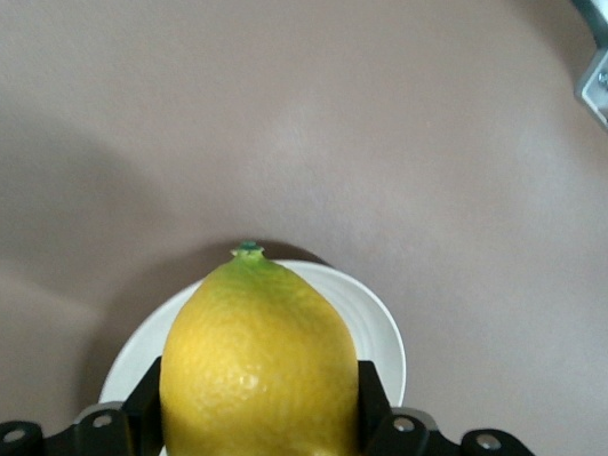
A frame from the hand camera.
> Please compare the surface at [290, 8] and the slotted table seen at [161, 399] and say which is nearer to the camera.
This photo doesn't show any slotted table.
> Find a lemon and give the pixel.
[260, 385]
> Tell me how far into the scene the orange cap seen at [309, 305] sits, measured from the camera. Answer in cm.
The camera can't see the orange cap from here.
